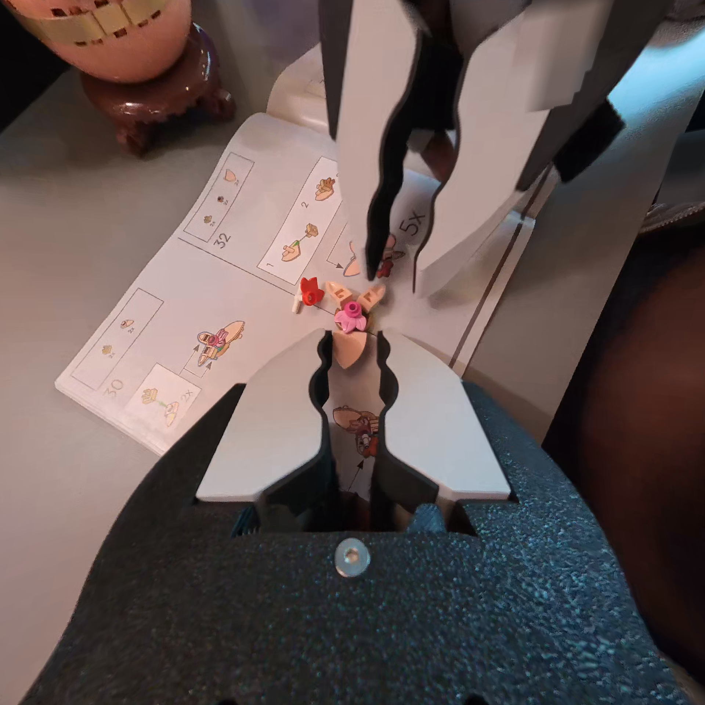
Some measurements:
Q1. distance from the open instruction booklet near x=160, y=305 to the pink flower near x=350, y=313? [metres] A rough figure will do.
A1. 0.10

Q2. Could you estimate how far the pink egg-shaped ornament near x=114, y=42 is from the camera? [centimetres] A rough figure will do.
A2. 13

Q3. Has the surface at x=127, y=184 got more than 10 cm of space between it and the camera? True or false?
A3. True

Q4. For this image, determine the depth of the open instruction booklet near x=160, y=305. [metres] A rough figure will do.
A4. 0.16

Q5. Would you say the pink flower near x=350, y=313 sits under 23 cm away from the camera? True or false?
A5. True

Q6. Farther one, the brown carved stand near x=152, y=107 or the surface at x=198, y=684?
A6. brown carved stand near x=152, y=107

